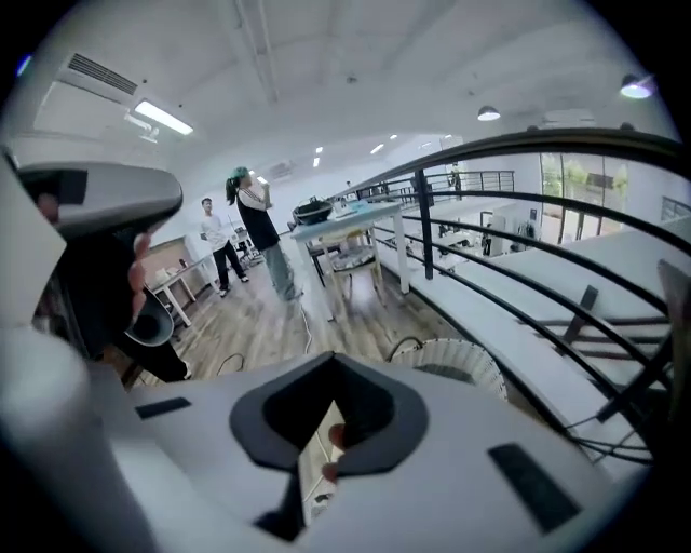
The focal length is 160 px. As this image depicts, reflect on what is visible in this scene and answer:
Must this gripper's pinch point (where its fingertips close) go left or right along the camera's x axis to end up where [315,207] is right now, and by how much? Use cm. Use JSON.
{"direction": "left", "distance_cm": 18.0}

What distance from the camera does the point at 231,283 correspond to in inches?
126.95

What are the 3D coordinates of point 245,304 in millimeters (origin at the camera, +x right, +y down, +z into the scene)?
(-1267, 397, 2095)

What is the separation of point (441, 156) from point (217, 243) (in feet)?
10.591

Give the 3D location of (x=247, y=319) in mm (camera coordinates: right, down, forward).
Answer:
(-1020, 502, 1716)

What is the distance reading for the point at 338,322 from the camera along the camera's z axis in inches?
50.70

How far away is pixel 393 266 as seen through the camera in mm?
1636

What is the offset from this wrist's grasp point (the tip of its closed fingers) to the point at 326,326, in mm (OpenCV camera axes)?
(-74, 360, 1176)

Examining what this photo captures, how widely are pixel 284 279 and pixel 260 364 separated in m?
1.010

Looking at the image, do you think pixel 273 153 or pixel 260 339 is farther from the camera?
pixel 273 153

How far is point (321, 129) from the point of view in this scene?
2748mm

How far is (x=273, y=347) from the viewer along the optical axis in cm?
121.4

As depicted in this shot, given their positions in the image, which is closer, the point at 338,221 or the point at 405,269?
the point at 338,221

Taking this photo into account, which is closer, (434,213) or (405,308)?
(405,308)

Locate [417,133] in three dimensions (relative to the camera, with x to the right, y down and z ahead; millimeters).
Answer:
(1976, -3483, 3005)

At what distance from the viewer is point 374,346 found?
38.86 inches

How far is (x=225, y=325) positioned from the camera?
1.705 meters

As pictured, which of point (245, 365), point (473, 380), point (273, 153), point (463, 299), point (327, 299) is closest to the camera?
point (473, 380)

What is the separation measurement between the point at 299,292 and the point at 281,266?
0.382 metres

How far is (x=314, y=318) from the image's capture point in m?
1.426

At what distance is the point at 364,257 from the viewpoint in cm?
112.7

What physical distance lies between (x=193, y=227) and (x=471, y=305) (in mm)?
4914

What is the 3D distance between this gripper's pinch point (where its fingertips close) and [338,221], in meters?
0.973

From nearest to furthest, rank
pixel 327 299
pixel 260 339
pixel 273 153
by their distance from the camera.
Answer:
1. pixel 260 339
2. pixel 327 299
3. pixel 273 153

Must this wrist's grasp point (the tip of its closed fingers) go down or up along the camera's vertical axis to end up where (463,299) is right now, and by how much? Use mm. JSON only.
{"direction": "down", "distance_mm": 108}

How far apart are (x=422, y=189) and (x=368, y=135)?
3244mm

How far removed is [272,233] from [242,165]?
2415 millimetres
